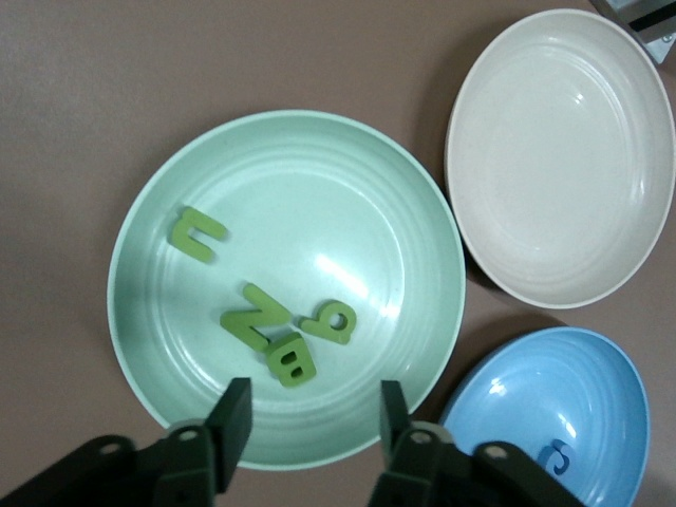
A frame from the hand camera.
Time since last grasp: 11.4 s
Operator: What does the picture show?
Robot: A black gripper is over a brown surface with a pale green plate holding green letters, an off-white plate, and a blue bowl with a small blue piece in it.
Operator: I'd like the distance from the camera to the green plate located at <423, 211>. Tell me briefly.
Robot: I'd say 9.8 inches.
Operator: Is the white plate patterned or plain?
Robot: The white plate is plain, with no printed pattern.
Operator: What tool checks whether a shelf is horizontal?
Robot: A spirit level
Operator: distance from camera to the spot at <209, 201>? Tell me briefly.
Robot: 8.7 inches or so.
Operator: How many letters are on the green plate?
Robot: There are four letters on the green plate.
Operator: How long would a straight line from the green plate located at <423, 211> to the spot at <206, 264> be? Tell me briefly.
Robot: About 5.1 inches, straight-line.
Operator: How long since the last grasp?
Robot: 11.4 s
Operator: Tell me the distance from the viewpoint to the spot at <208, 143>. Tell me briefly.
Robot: That's 8.0 inches.
